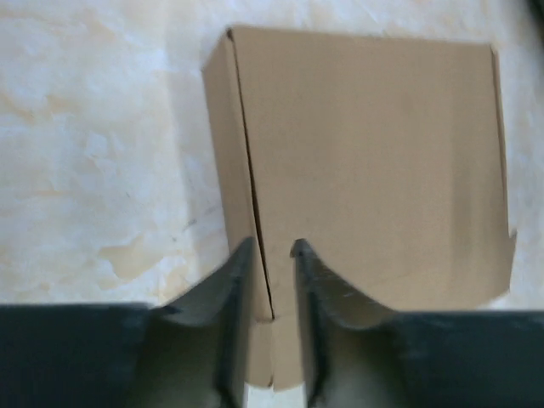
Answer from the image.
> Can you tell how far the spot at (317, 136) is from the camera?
22.2 cm.
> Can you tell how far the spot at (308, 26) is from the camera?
28.7 cm.
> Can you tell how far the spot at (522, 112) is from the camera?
42.8 cm.
